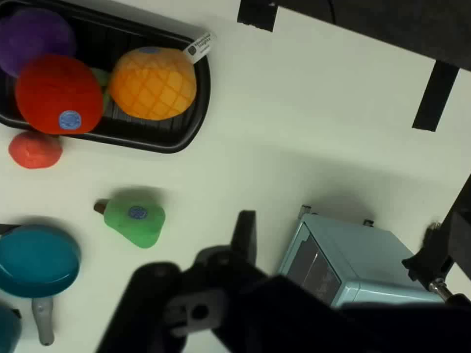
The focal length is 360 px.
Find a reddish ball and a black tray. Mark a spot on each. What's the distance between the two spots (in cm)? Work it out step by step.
Reddish ball: at (58, 91), depth ~ 35.0 cm
Black tray: at (109, 35), depth ~ 43.1 cm
Offset in the image plane ~ 8.8 cm
Depth offset = 43.1 - 35.0 = 8.1 cm
Straight-line distance = sqrt(offset in the image plane**2 + depth offset**2) = sqrt(8.8**2 + 8.1**2) = 12.0 cm
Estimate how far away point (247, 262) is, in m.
0.115
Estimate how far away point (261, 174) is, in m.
0.572
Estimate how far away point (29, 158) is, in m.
0.427
